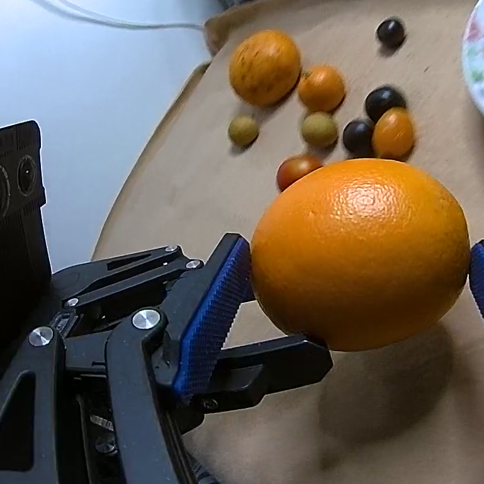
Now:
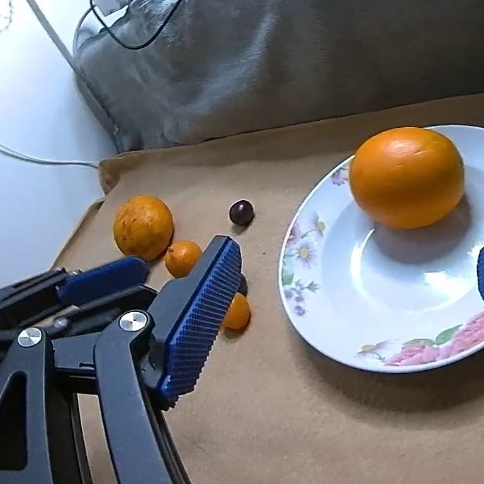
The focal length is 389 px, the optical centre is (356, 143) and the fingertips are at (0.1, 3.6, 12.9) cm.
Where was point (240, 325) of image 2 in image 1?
[404, 150]
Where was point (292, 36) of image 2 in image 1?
out of view
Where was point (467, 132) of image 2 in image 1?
out of view
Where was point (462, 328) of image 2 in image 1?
out of view
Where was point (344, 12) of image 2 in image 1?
out of view
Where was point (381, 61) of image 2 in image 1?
out of view
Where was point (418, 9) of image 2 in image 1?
out of view
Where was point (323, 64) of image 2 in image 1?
out of view
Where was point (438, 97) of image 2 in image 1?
out of view
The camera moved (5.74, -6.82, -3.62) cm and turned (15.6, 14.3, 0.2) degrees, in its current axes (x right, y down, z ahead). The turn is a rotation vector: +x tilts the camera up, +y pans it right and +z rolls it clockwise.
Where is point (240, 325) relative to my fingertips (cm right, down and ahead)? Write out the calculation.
In image 1: (404, 150)
Lens distortion: too large to triangulate
Depth by eye: about 25.0 cm
Right of the camera: about -8.4 cm
Down from the camera: about 13.2 cm
Offset = (right, down, depth) - fingertips = (-8.4, 13.2, 25.0) - (0.1, 3.6, 12.9) = (-8.5, 9.6, 12.1) cm
Between the fingers? no
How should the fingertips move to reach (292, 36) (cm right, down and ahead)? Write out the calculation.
In image 1: out of view, so can't triangulate
Depth by eye: about 30.6 cm
Right of the camera: about -5.1 cm
Down from the camera: about -8.7 cm
Offset = (right, down, depth) - fingertips = (-5.1, -8.7, 30.6) - (0.1, 3.6, 12.9) = (-5.2, -12.3, 17.7) cm
Between the fingers? no
